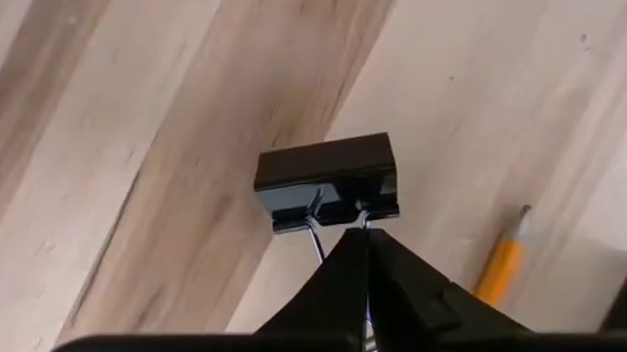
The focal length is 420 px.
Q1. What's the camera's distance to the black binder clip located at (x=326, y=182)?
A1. The depth is 10 centimetres.

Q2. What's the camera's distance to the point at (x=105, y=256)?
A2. The depth is 12 centimetres.

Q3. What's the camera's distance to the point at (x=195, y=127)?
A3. The depth is 12 centimetres.

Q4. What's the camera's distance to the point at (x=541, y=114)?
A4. The depth is 13 centimetres.

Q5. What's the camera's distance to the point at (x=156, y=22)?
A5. The depth is 11 centimetres.

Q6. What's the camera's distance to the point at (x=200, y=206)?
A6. The depth is 12 centimetres.

